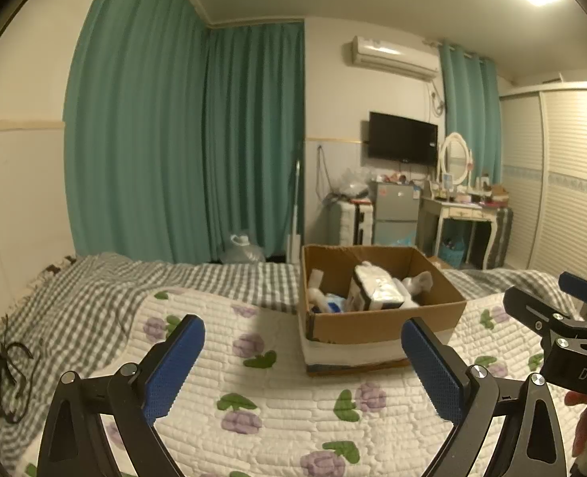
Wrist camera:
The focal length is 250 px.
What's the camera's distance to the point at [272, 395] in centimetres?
Its depth is about 27.2 centimeters.
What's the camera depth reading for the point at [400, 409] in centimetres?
It's about 23.5 centimeters away.
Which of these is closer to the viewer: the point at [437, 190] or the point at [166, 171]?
The point at [166, 171] is closer to the camera.
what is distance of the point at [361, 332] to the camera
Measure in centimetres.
25.5 centimeters, roughly.
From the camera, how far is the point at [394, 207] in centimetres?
That's 182.7 centimeters.
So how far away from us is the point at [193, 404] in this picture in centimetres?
Somewhere near 25.0 centimeters.
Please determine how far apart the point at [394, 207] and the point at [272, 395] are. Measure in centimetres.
Somewhere around 181.9 centimeters.
